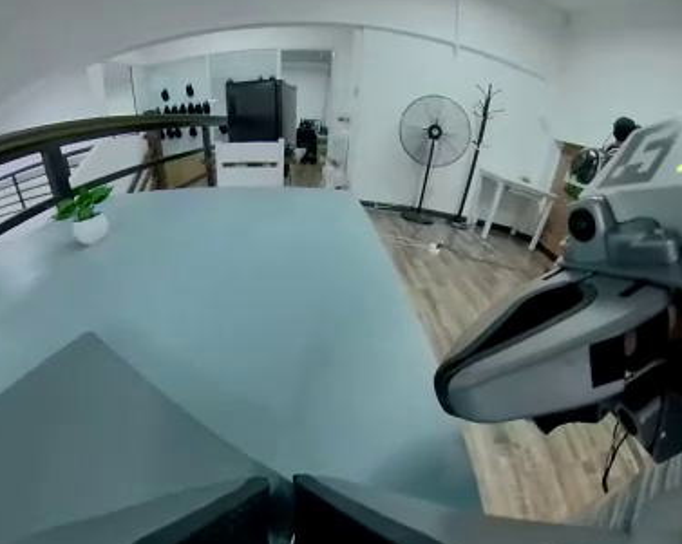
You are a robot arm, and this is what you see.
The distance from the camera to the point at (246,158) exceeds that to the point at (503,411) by 130.6 centimetres.
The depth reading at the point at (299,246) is 38.3 centimetres.
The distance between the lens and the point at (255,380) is 16.7 centimetres.
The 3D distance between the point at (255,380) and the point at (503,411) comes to 14.4 centimetres.
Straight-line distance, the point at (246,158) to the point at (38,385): 149.6 centimetres.
